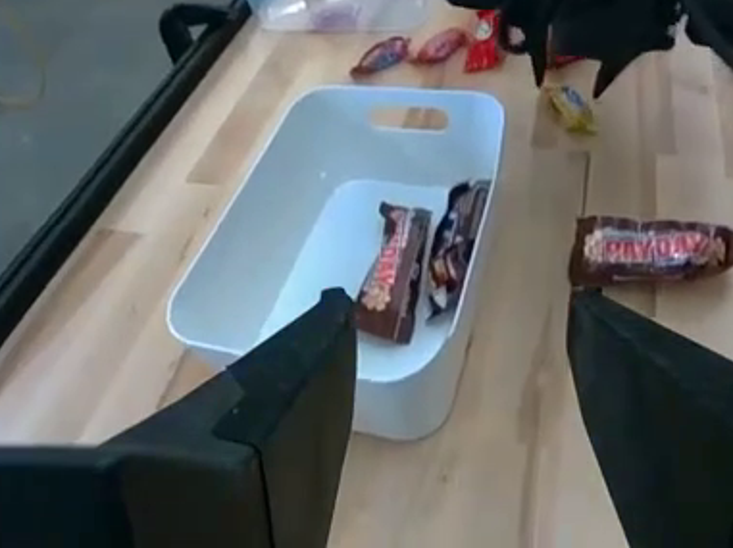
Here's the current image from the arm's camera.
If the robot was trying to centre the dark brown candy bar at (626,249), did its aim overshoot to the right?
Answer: no
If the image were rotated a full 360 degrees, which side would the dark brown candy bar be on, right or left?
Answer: right
